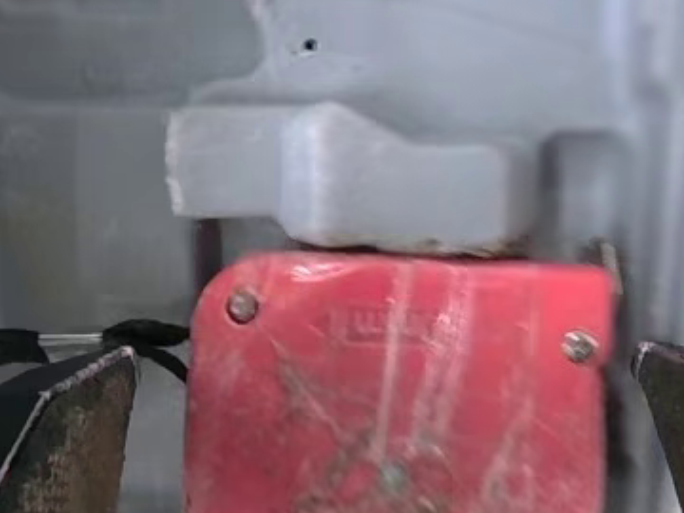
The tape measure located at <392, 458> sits nine centimetres from the camera.
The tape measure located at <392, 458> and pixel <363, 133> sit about four centimetres from each other.
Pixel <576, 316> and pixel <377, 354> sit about three centimetres from each other.
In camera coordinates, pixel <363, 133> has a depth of ten centimetres.
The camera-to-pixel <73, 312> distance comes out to eleven centimetres.
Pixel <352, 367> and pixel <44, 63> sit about six centimetres from each other.
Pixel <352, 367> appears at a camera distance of nine centimetres.
